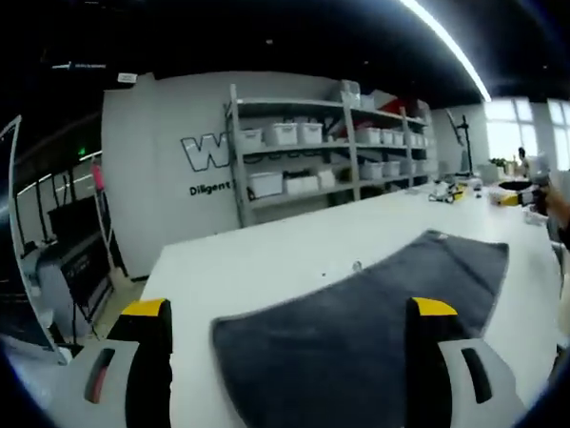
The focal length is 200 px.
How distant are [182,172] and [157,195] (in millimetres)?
427

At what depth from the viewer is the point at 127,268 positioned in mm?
1915

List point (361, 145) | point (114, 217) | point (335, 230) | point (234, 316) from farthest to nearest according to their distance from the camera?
1. point (361, 145)
2. point (114, 217)
3. point (335, 230)
4. point (234, 316)

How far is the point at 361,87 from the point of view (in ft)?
10.860

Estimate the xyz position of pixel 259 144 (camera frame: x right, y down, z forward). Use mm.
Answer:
(-287, -773, 2156)

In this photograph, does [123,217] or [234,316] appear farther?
[123,217]

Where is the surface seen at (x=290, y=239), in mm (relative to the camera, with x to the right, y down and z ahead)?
(21, 95, 746)

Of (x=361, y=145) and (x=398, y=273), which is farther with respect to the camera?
(x=361, y=145)

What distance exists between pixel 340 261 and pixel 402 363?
1.142 feet

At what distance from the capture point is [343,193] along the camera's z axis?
315.9 centimetres

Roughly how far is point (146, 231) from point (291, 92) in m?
2.801

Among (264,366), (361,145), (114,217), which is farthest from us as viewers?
(361,145)

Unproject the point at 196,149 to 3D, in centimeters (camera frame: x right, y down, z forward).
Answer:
(-111.0, -80.9, 227.9)

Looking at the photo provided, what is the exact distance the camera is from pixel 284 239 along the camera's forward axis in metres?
0.754

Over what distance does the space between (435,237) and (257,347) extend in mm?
597

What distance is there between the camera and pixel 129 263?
76.00 inches

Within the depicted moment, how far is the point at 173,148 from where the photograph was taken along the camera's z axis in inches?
84.23

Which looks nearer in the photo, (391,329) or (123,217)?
(391,329)

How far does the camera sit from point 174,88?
6.538ft

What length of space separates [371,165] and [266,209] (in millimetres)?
1747

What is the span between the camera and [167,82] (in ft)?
6.295

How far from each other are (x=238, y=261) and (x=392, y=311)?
1.527 feet

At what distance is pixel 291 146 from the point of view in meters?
2.091
